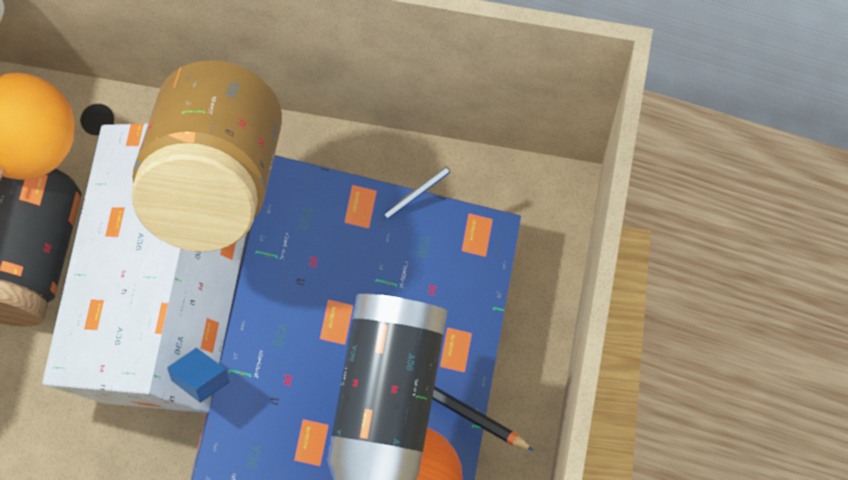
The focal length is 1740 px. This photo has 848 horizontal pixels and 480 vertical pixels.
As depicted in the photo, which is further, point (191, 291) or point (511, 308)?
point (511, 308)

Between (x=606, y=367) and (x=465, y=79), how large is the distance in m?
0.232

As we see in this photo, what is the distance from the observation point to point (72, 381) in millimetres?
1142

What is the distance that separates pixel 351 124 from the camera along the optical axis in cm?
129.8

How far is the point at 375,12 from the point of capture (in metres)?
1.112

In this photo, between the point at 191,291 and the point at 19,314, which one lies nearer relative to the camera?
the point at 191,291

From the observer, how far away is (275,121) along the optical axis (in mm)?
1092

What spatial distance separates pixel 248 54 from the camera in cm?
121.4

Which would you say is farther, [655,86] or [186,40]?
[655,86]

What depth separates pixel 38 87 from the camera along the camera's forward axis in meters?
1.156

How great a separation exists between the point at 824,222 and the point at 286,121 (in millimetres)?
404

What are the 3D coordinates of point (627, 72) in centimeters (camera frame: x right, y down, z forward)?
(13.0, -10.7, 111.2)

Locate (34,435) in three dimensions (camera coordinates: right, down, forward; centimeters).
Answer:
(-27.4, 13.8, 122.5)

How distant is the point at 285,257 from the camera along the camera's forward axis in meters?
1.177

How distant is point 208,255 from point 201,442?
123mm

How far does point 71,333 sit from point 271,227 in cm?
15.1

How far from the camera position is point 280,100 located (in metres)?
1.285

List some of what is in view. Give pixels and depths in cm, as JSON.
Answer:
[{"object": "box", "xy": [134, 295], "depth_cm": 113.4}, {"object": "coin", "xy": [96, 118], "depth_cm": 129.8}]
